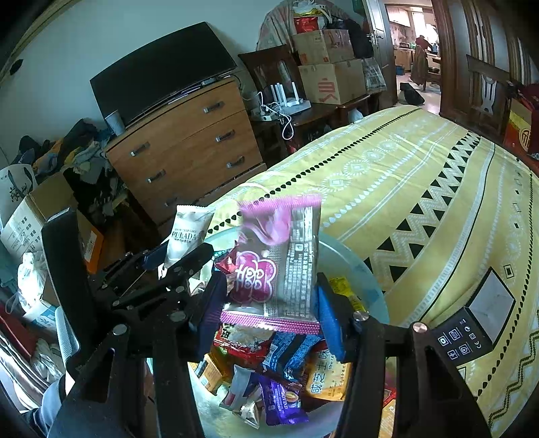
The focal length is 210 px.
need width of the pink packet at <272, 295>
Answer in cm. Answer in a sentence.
The span of the pink packet at <272, 295> from edge to edge is 4.5 cm.
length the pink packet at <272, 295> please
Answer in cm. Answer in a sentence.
The object referred to as the pink packet at <272, 295> is roughly 7.4 cm long.
